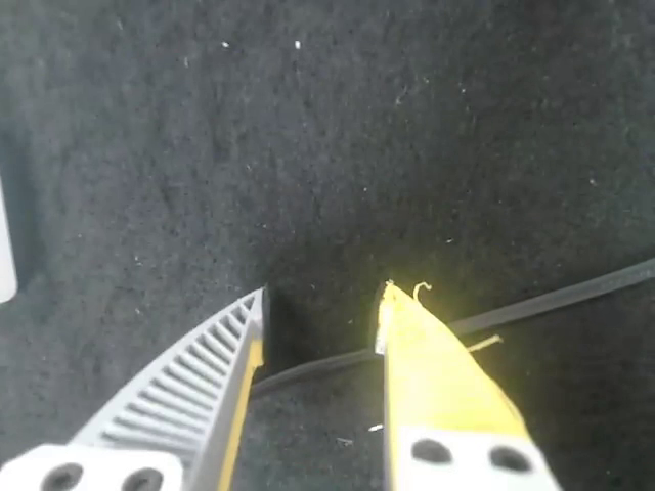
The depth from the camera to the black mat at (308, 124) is 125 millimeters.
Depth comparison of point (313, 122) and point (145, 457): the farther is point (313, 122).
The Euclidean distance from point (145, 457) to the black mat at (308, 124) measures 88 millimeters.
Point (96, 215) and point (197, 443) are 77 millimeters apart.
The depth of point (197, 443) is 73 millimeters.
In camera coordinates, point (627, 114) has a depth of 126 millimeters.
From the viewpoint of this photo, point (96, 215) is 126 millimeters away.
